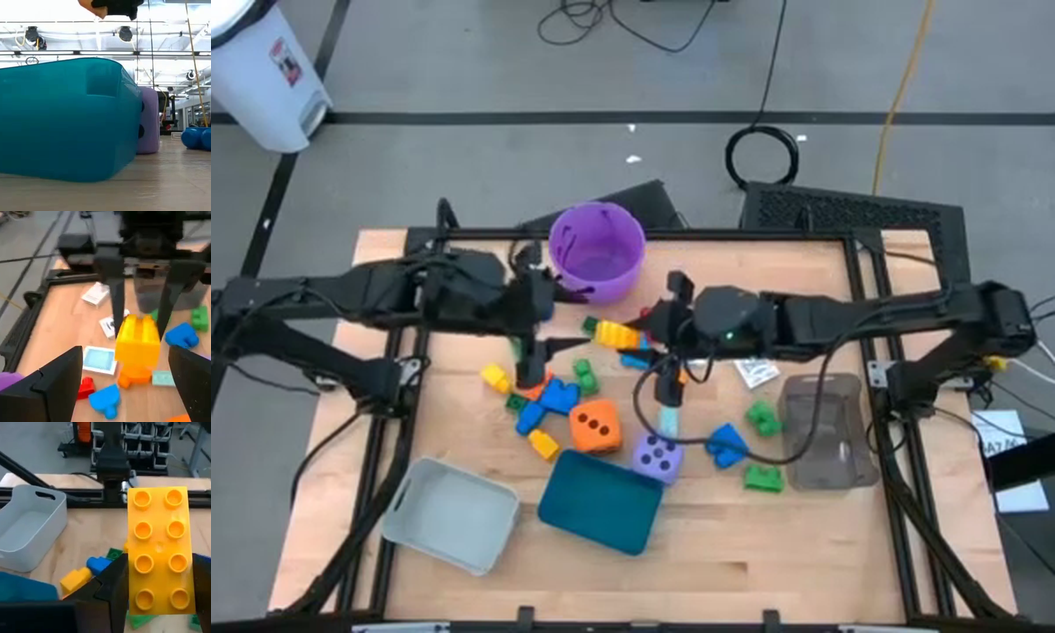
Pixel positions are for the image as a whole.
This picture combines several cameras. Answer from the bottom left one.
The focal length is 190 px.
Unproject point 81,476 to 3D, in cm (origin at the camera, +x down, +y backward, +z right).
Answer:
(-17.8, -69.1, -8.1)

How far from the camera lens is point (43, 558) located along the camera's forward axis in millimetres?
453

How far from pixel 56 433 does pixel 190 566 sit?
3495 mm

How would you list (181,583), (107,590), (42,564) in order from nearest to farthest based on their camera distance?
(107,590) < (181,583) < (42,564)

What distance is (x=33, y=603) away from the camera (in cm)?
3.7

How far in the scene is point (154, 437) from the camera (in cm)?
196.1

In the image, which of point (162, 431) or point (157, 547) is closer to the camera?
point (157, 547)

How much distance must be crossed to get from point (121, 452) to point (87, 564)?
28.4cm

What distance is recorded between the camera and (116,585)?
0.068m

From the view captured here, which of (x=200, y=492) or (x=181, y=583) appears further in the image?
(x=200, y=492)

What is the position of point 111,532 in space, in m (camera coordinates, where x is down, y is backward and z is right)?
(0.013, -0.506, 0.019)

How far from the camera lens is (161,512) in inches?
3.85

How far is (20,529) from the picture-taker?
51.4 centimetres

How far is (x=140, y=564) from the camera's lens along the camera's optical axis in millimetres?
94

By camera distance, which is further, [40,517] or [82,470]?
[82,470]

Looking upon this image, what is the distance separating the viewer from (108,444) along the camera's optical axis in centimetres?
47.7

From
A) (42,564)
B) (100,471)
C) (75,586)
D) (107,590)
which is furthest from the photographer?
(100,471)

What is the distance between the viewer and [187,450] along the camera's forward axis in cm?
292.8

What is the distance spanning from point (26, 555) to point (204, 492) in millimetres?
555

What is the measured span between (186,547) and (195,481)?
67.7cm

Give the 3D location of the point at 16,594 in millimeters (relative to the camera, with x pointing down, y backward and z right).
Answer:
(114, -351, -147)

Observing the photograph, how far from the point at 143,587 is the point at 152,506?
0.139 feet

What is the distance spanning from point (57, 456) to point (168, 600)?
9.070 ft
